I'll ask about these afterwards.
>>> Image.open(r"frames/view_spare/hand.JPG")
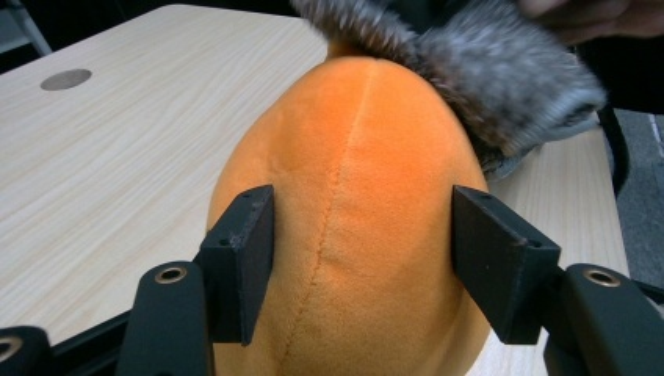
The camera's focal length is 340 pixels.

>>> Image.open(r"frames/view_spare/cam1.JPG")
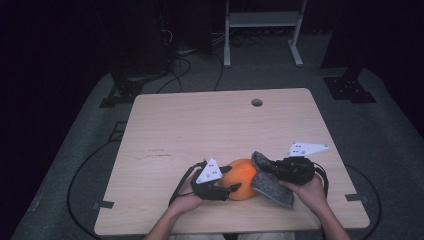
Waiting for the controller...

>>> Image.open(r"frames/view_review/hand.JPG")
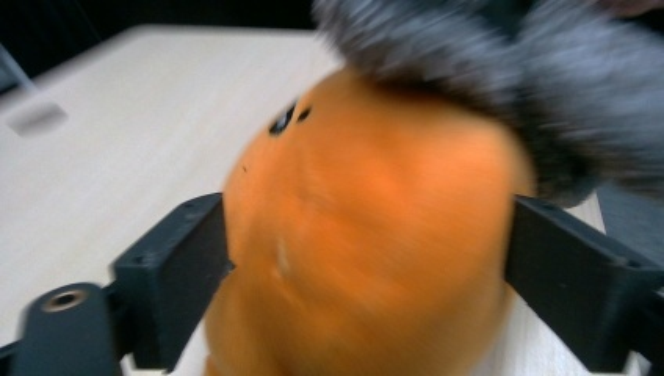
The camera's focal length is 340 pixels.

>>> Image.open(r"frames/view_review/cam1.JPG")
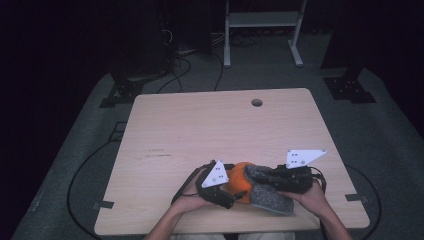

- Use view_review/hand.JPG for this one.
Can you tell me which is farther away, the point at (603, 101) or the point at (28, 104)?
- the point at (28, 104)
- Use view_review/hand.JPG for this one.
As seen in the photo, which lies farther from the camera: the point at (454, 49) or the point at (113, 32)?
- the point at (113, 32)
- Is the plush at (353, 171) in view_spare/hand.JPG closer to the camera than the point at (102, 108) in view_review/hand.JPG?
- yep
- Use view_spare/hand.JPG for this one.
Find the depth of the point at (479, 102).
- 0.124 metres
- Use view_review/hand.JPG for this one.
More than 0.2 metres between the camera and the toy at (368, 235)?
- nope
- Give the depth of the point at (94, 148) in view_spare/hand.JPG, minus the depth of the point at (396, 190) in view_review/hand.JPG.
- 0.194 metres
